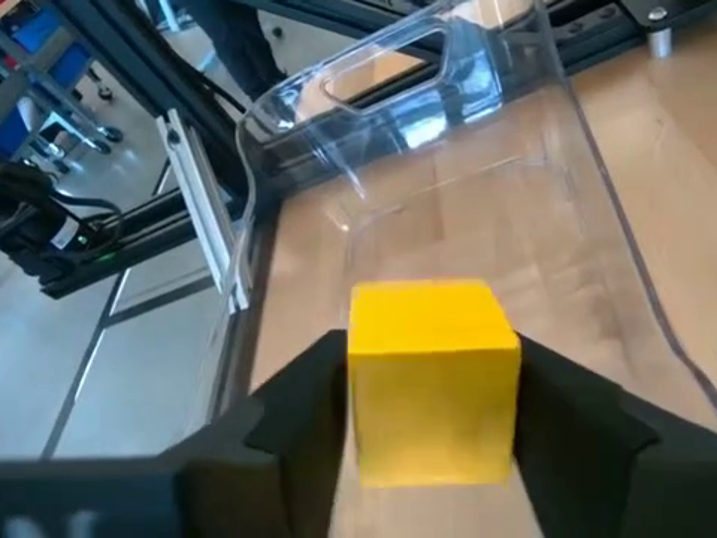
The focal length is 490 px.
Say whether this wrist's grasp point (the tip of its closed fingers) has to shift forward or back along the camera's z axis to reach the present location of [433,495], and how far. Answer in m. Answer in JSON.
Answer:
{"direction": "forward", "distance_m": 0.096}

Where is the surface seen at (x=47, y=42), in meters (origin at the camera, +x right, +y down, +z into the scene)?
(-2.068, -1.506, 3.253)

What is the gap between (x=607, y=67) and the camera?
30.5 centimetres

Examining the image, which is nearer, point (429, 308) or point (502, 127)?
point (429, 308)

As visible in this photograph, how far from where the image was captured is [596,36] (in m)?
0.30

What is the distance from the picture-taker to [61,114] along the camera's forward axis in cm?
333.8

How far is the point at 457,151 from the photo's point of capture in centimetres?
33.5

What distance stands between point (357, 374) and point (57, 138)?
4.21 meters

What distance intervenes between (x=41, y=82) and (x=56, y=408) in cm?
232.9

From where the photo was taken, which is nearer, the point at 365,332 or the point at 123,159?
the point at 365,332

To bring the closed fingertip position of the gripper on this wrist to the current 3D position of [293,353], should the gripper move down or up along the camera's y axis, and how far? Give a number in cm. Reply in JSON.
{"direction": "down", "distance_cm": 3.5}

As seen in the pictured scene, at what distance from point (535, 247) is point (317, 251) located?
0.16 metres

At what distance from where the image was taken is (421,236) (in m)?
0.30

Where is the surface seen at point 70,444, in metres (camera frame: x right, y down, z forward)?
(-1.012, 0.619, 1.731)

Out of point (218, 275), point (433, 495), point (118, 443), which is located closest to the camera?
point (433, 495)

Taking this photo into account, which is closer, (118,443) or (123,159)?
(118,443)

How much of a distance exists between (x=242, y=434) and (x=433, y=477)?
0.152ft

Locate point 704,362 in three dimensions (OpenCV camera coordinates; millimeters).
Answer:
(136, 37, 181)

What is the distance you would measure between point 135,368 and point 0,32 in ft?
8.49

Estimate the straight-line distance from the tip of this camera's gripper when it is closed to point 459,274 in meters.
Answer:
0.17

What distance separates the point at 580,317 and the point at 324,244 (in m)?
0.19

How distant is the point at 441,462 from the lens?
0.298 feet

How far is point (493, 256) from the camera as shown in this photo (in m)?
0.27

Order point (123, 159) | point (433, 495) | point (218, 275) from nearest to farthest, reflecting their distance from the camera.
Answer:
point (433, 495) → point (218, 275) → point (123, 159)

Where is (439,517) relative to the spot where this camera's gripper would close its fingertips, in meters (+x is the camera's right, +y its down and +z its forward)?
(0.018, 0.086, 0.090)

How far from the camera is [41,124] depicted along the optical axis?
321.9cm

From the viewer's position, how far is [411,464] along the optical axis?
9.1cm
